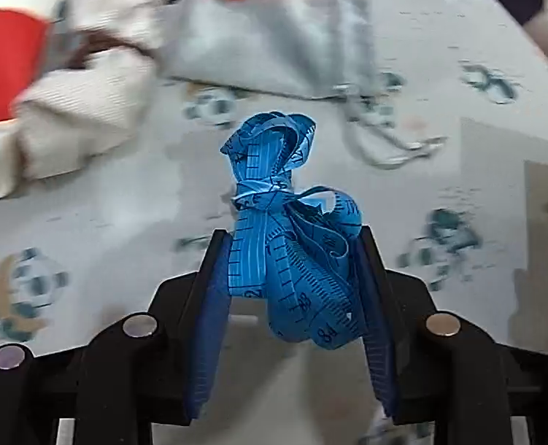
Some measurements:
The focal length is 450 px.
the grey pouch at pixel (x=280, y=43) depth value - 19.3 centimetres
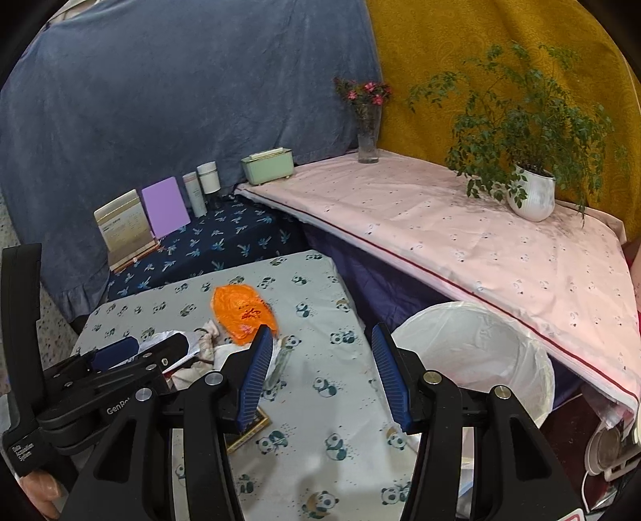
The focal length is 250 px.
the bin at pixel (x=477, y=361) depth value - 36.0 centimetres
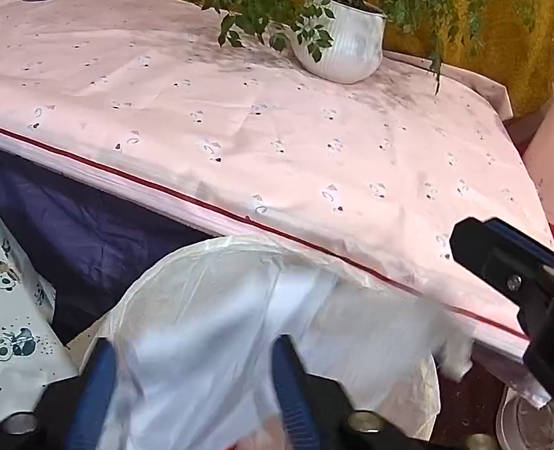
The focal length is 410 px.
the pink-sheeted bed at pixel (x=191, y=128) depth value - 42.7 centimetres
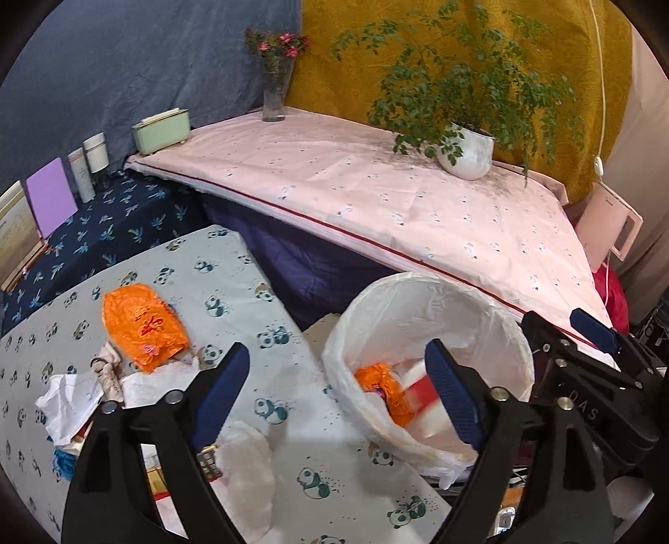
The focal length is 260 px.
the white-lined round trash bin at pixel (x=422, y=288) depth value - 34.6 centimetres
